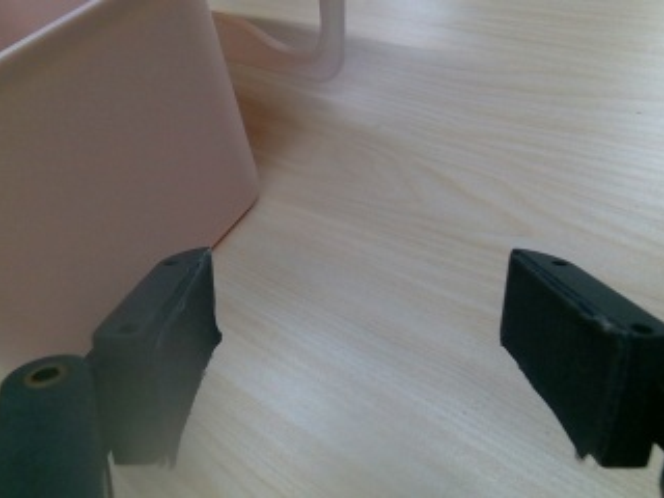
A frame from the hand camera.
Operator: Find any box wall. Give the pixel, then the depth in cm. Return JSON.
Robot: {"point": [57, 177], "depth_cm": 15.9}
